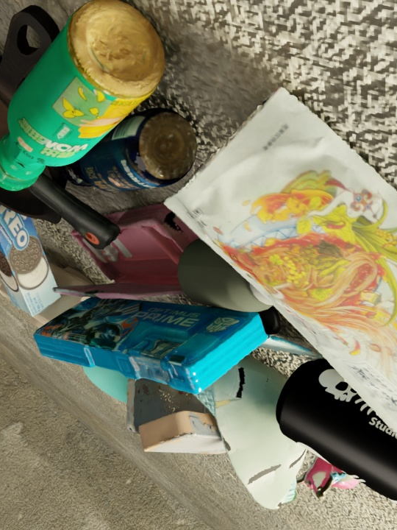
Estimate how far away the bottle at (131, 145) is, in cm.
53.6
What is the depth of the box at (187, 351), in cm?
65.0
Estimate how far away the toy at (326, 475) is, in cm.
83.1
